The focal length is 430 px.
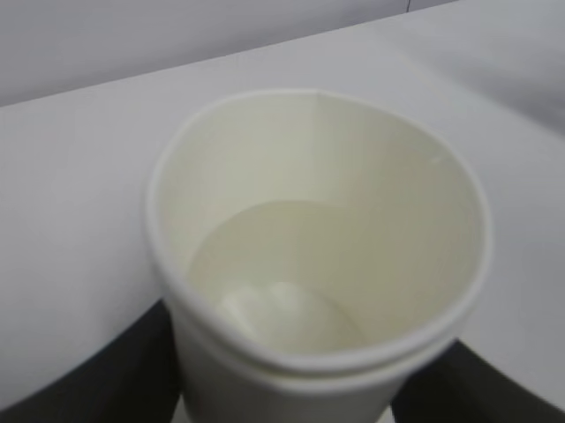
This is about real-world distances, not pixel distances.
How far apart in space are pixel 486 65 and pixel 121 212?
11.93 inches

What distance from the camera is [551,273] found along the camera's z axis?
0.187 metres

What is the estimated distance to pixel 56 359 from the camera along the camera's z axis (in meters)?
0.146

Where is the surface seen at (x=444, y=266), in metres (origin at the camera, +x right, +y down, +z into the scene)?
(0.035, 0.015, 0.095)

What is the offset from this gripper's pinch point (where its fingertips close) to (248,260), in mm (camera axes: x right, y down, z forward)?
(-14, -10, 27)

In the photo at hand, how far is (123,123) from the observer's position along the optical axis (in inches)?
10.18

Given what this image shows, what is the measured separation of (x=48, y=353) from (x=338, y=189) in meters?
0.112

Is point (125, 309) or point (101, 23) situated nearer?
point (125, 309)

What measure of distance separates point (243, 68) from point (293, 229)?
0.711 ft

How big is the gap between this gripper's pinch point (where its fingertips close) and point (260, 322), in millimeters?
35

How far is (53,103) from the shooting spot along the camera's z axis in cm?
27.2

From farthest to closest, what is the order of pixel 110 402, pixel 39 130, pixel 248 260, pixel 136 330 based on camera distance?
pixel 39 130
pixel 248 260
pixel 136 330
pixel 110 402

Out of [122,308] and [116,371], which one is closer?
[116,371]

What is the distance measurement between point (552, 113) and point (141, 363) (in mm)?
312

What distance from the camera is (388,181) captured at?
11.2 centimetres

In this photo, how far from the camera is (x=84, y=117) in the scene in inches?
10.28

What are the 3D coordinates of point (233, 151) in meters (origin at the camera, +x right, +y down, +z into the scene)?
(-0.013, -0.012, 0.116)

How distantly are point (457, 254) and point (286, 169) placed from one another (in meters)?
0.053

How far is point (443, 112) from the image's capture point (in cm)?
29.0

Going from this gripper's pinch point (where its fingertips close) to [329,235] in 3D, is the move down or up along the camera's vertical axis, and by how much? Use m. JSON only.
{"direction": "up", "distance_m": 0.020}

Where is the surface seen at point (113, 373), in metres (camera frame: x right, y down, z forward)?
(-0.030, 0.031, 0.078)

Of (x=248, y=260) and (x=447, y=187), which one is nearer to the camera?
(x=447, y=187)

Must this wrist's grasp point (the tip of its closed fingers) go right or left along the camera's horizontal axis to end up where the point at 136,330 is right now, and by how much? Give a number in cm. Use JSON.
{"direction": "left", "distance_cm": 3.4}

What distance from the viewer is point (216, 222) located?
128mm

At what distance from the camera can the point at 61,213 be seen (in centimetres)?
19.9

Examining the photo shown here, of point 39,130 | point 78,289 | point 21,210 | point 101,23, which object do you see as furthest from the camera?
point 101,23

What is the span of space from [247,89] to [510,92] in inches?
7.46
